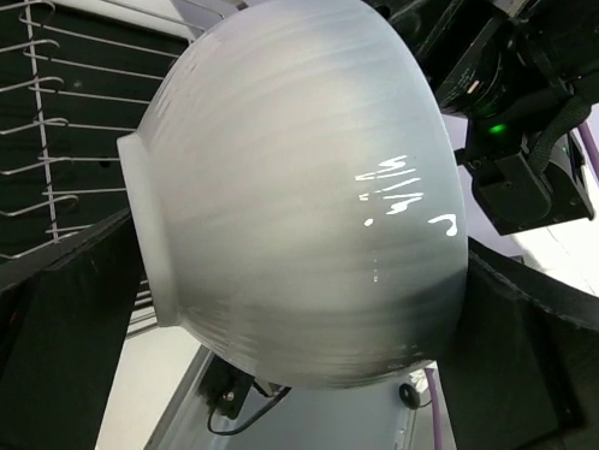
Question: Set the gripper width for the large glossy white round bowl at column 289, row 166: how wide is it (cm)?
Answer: 7.2 cm.

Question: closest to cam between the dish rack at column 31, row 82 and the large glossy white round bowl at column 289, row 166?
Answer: The large glossy white round bowl.

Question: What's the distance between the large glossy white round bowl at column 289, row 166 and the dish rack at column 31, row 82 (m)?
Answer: 0.368 m.

